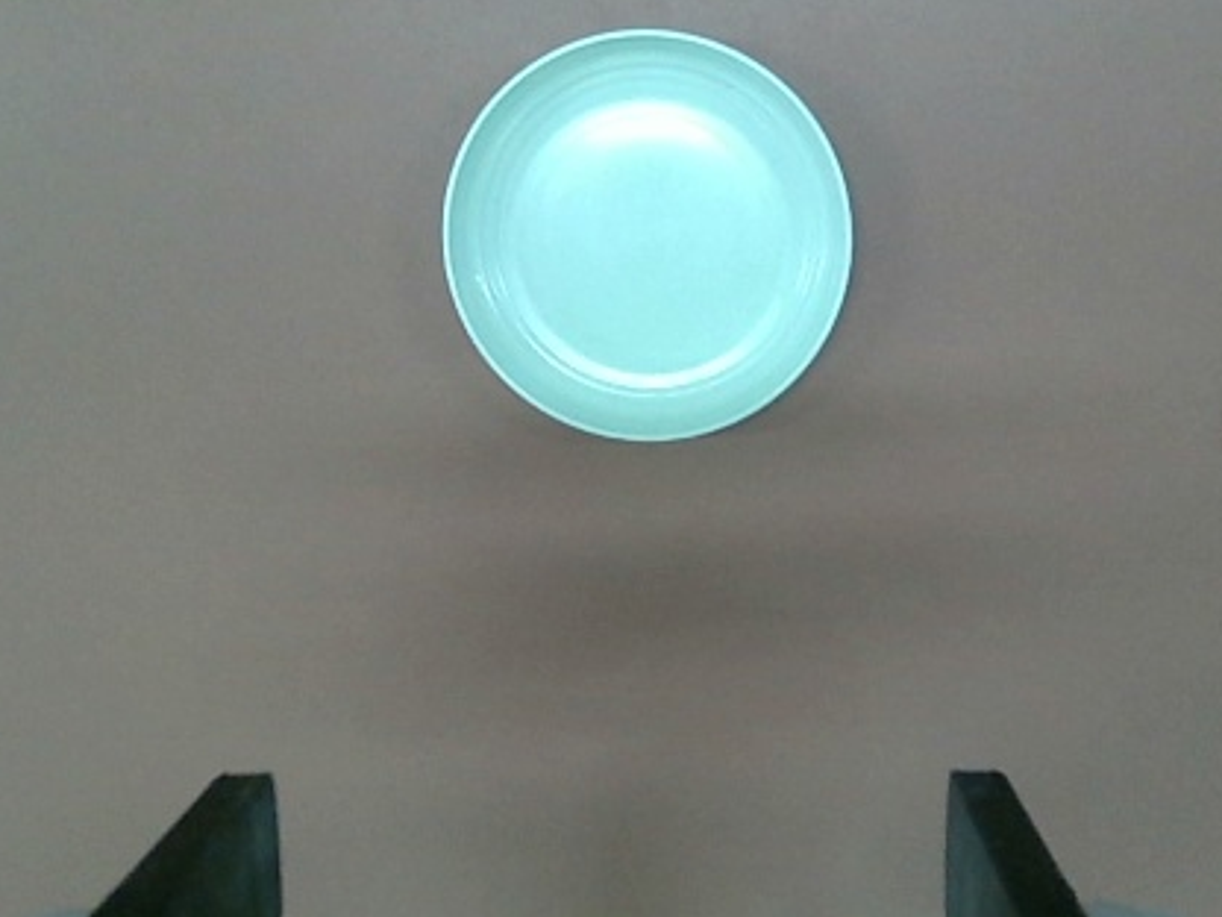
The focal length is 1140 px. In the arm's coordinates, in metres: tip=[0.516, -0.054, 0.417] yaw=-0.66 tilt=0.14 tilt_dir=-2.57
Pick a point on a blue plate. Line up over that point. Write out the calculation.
Blue plate: pixel (650, 236)
Going straight down, the gripper lands at: (704, 312)
Offset right in the picture ≈ -0.026 m
Offset up in the picture ≈ 0.038 m
Picture right, in the arm's axes = (cos(yaw), sin(yaw)) = (cos(-0.66), sin(-0.66)) = (0.790, -0.613)
Picture up, in the arm's axes = (-sin(yaw), cos(yaw)) = (0.613, 0.790)
Move = offset right × picture right + offset up × picture up = -0.026 × (0.790, -0.613) + 0.038 × (0.613, 0.790) = (0.003, 0.046) m
Goal = tip + move = (0.516, -0.054) + (0.003, 0.046) = (0.519, -0.008) m
Length of the move = √(0.003² + 0.046²) = 0.046 m
Lined up already (within 0.02 m)? 0.046 ≥ 0.02, so no
